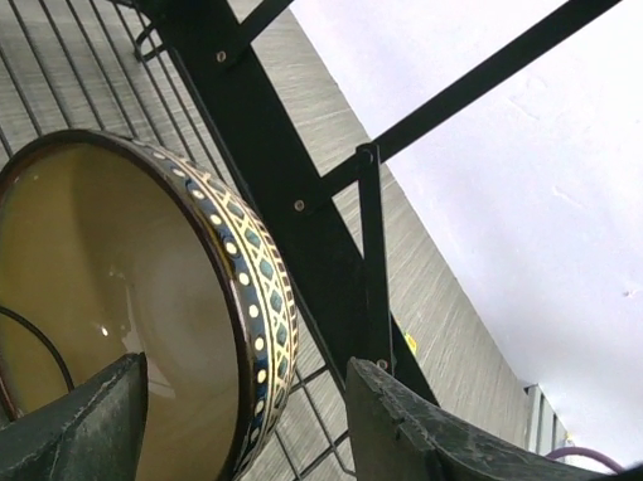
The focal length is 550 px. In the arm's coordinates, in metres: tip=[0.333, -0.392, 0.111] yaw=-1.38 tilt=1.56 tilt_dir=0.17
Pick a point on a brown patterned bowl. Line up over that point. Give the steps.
Brown patterned bowl: at (125, 314)
Going straight down, the gripper lands at: (245, 370)
Gap right in the picture ~ -0.017 m
Gap up in the picture ~ 0.035 m
Picture right, in the arm's axes = (cos(yaw), sin(yaw)) = (cos(-1.38), sin(-1.38)) = (0.190, -0.982)
Picture up, in the arm's axes = (-sin(yaw), cos(yaw)) = (0.982, 0.190)
Move = gap right * picture right + gap up * picture up = -0.017 * (0.190, -0.982) + 0.035 * (0.982, 0.190) = (0.031, 0.023) m
New position = tip + move = (0.333, -0.392) + (0.031, 0.023) = (0.364, -0.369) m
Length of the move = sqrt(0.031**2 + 0.023**2) = 0.039 m
Lined up already (within 0.02 m)? 0.039 >= 0.02, so no
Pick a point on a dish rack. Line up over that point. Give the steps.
Dish rack: at (276, 164)
Going straight down, the gripper lands at: (245, 370)
Gap right in the picture ~ 0.051 m
Gap up in the picture ~ 0.170 m
Picture right, in the arm's axes = (cos(yaw), sin(yaw)) = (cos(-1.38), sin(-1.38)) = (0.190, -0.982)
Picture up, in the arm's axes = (-sin(yaw), cos(yaw)) = (0.982, 0.190)
Move = gap right * picture right + gap up * picture up = 0.051 * (0.190, -0.982) + 0.170 * (0.982, 0.190) = (0.177, -0.018) m
New position = tip + move = (0.333, -0.392) + (0.177, -0.018) = (0.510, -0.410) m
Length of the move = sqrt(0.177**2 + (-0.018)**2) = 0.178 m
Lined up already (within 0.02 m)? 0.178 >= 0.02, so no
